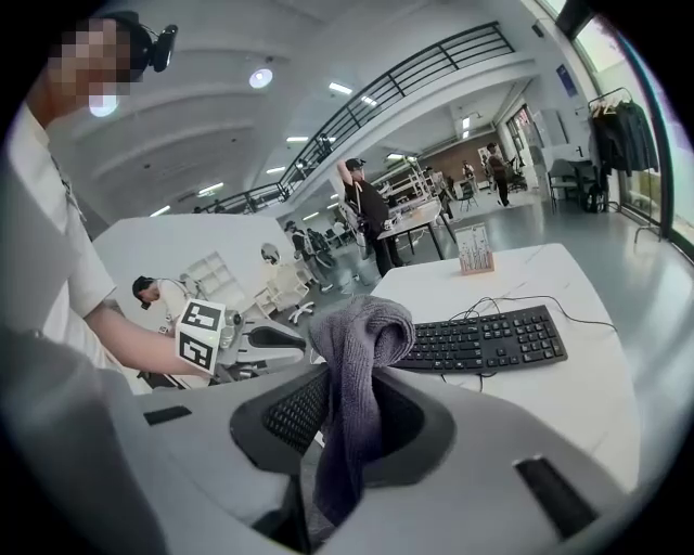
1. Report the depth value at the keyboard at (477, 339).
around 0.25 meters
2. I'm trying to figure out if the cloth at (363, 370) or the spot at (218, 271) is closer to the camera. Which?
the cloth at (363, 370)
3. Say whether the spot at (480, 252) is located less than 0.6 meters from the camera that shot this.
yep
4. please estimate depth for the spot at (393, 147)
around 3.63 meters
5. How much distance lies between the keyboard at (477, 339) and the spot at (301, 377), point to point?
around 0.33 meters
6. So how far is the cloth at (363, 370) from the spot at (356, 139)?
around 4.30 meters
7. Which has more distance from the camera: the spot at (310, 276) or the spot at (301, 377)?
the spot at (310, 276)
